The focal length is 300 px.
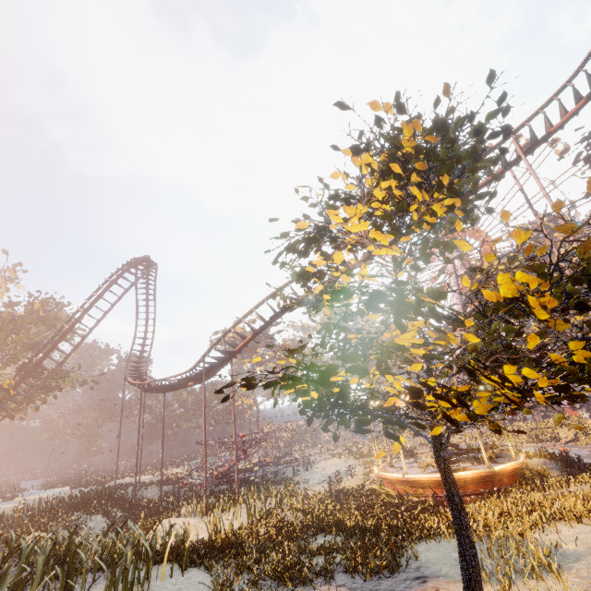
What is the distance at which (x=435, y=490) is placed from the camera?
14.0 meters

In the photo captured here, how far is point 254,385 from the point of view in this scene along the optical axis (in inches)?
161

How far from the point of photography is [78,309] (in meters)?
26.5

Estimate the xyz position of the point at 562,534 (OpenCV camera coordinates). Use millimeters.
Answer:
(6276, 5604, 6938)

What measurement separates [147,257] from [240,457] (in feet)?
77.6

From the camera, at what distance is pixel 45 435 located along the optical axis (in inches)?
3147

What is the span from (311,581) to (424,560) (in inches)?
102

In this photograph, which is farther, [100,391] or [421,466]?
[100,391]

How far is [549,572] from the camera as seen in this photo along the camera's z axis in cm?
546

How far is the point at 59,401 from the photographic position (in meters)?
72.7

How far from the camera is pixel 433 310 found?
2707 mm

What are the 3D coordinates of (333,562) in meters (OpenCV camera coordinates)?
(0.93, 6.50, 7.19)

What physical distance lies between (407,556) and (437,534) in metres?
1.71

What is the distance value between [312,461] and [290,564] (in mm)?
29429

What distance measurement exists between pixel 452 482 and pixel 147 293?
1582 inches

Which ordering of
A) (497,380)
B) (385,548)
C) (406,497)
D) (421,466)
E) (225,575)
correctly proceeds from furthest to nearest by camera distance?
(421,466), (406,497), (385,548), (225,575), (497,380)

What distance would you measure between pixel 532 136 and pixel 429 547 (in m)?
20.2

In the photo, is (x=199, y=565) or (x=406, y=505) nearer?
(x=199, y=565)

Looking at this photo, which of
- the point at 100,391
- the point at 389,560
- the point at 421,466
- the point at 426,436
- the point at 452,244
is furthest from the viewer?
the point at 100,391

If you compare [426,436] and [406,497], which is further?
[406,497]

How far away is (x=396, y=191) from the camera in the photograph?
415cm

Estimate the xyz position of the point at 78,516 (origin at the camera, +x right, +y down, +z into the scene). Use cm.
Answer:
(-1334, 1362, 1820)

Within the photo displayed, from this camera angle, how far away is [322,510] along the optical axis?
15477 millimetres
